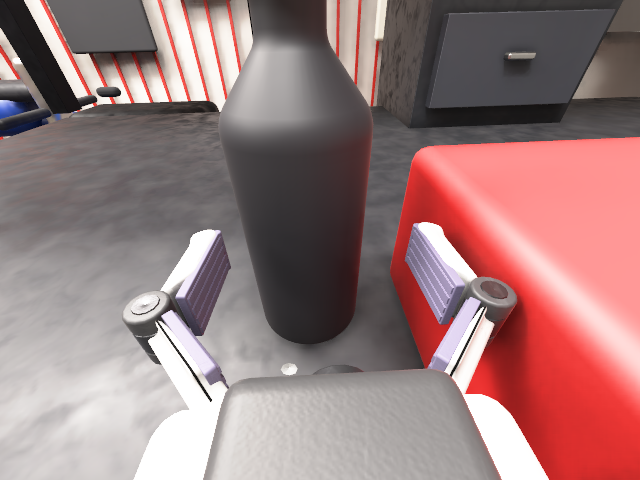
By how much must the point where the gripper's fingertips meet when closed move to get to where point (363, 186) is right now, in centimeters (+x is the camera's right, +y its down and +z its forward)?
(2.4, -3.1, 0.1)

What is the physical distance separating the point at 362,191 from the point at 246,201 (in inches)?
2.40

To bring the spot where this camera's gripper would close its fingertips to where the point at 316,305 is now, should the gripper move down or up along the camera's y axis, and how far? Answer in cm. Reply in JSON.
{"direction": "down", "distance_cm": 4.0}

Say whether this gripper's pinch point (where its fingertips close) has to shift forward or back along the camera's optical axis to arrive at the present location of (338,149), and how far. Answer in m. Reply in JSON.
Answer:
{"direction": "back", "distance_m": 0.026}

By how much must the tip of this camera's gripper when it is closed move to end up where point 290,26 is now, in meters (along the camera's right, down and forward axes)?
(-0.011, -0.085, -0.037)

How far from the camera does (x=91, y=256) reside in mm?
291

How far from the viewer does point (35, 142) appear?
637 millimetres

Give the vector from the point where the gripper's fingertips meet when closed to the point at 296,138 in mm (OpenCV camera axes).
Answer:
(-9, -43, -33)

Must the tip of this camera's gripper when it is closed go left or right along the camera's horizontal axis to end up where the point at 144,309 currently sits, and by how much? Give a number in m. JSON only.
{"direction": "left", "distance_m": 0.058}

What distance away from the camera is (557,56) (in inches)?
22.03

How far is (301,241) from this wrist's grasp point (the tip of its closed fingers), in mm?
9

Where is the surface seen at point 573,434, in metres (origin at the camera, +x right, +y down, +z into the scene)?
(0.073, 0.056, 0.074)

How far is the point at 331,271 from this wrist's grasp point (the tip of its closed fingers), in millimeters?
25

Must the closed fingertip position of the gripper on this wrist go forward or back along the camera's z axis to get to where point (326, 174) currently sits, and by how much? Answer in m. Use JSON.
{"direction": "back", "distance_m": 0.022}

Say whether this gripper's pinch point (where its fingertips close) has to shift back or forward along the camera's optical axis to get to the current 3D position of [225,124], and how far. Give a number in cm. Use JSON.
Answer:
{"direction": "back", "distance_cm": 2.2}

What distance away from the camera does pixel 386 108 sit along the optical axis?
2.734 feet

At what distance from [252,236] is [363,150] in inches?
2.97

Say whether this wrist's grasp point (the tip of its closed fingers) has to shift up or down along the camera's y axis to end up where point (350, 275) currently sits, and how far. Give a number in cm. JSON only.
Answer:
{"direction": "down", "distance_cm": 2.1}

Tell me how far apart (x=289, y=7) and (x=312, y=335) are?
0.183 meters

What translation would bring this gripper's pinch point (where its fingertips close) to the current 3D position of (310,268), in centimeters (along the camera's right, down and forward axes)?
(-0.5, 1.4, 1.1)
